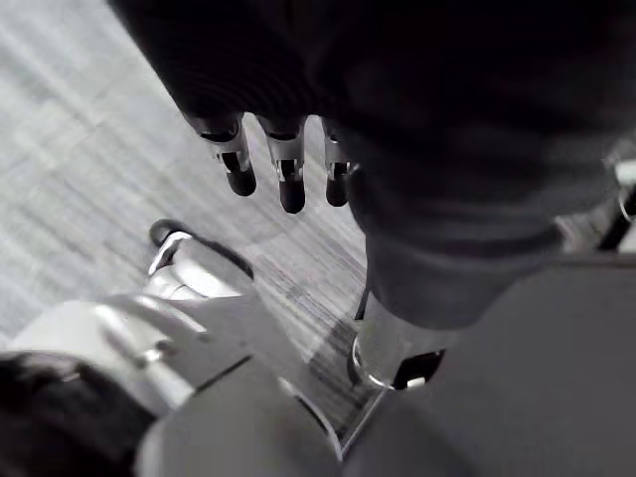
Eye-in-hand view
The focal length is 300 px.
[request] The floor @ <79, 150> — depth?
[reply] 19.2 in
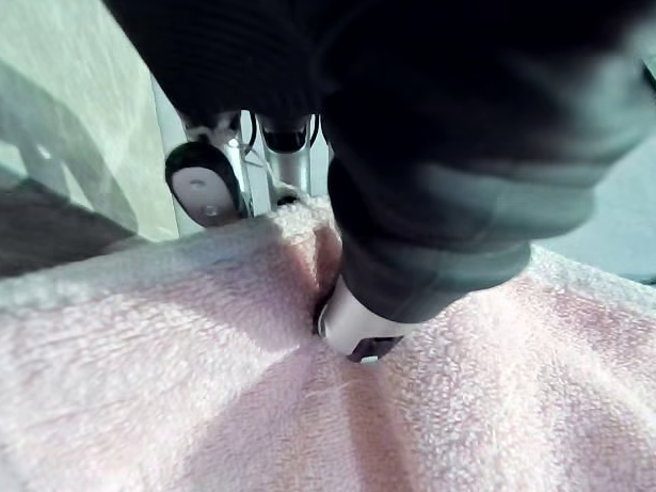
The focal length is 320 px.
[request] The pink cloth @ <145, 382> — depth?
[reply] 3.8 in
